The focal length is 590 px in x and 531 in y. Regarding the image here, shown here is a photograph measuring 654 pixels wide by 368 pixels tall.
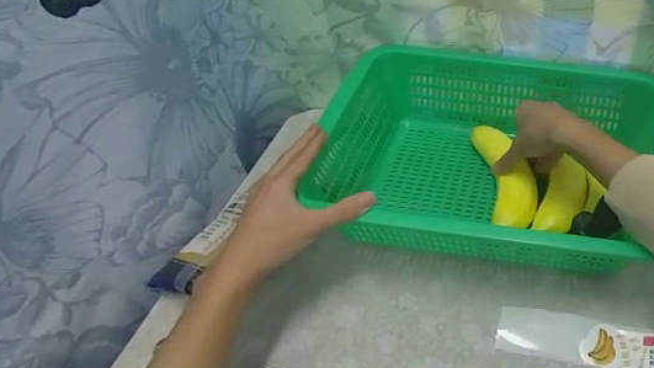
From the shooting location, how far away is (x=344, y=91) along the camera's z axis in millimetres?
630

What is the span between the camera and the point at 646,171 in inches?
15.95

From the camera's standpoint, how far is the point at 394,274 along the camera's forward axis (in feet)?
1.94

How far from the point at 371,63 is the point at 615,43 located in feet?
0.87

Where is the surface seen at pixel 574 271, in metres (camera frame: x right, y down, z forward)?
(0.228, 0.098, 0.538)

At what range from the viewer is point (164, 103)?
1.832 feet

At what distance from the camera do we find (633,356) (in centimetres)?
47.9

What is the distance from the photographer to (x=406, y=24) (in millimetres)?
646

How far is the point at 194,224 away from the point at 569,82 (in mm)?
414

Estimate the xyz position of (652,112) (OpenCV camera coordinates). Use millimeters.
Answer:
(327, -78, 548)

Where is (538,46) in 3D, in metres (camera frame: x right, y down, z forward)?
(0.220, -0.165, 0.603)

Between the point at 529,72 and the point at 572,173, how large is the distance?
137mm

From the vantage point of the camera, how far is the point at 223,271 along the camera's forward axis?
1.602 feet

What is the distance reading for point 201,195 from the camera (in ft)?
2.12

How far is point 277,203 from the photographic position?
1.695 ft
